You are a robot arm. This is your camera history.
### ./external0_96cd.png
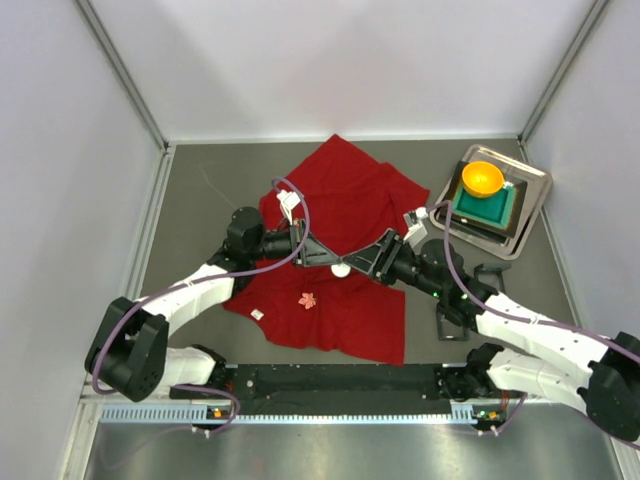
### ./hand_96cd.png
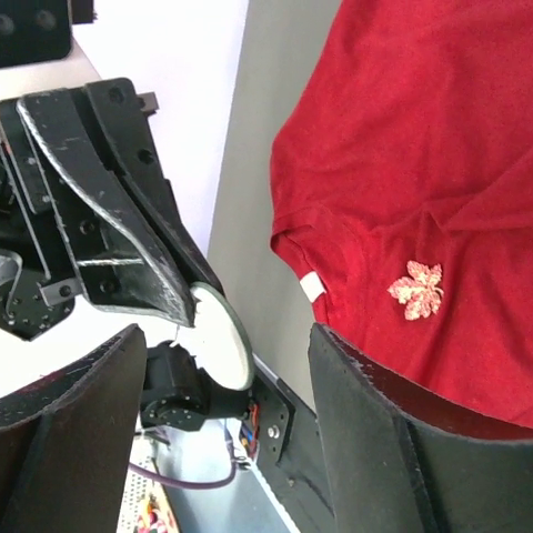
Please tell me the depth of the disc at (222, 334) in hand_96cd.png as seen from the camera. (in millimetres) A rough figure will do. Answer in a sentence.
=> The disc at (222, 334) in hand_96cd.png sits about 158 millimeters away.
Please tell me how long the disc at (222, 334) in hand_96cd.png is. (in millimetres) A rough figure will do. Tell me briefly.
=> 43 millimeters.
